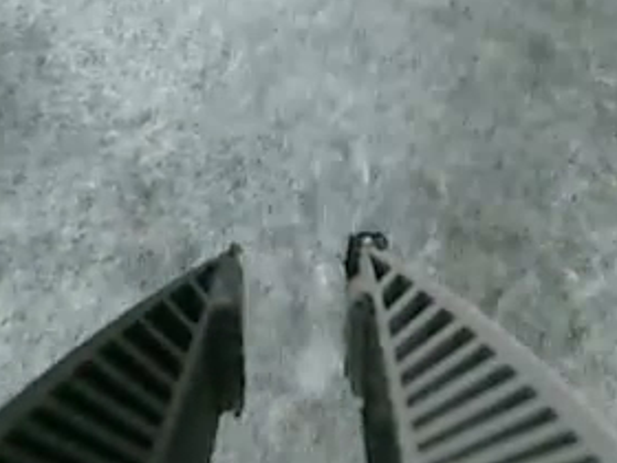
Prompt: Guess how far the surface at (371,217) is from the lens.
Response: 20.4 cm

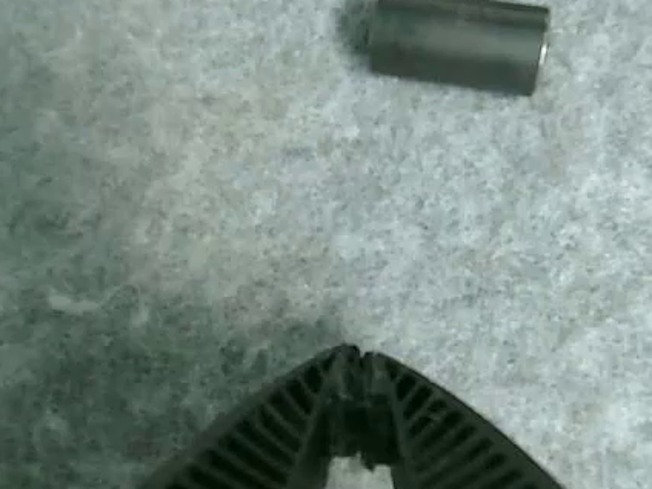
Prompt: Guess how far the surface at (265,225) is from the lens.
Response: 14.1 cm

